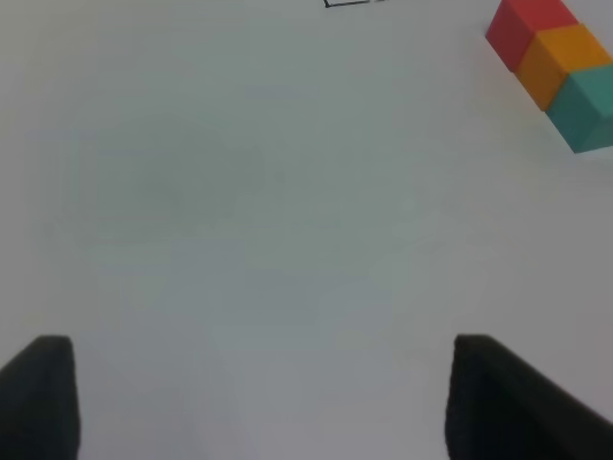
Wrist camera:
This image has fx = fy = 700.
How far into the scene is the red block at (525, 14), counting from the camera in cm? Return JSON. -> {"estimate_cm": 48}
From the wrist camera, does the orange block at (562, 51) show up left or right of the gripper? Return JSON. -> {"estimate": "right"}
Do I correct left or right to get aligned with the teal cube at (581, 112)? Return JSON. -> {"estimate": "right"}
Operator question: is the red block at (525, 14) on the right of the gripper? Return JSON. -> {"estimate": true}
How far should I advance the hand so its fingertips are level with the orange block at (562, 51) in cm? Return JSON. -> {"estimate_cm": 35}
